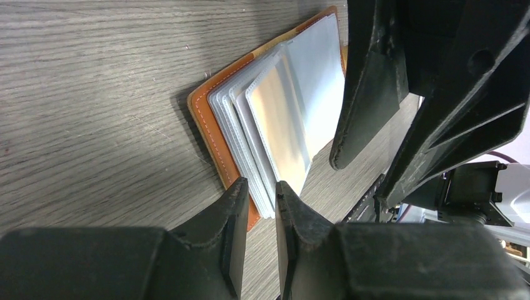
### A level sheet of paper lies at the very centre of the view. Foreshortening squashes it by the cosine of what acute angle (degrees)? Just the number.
50

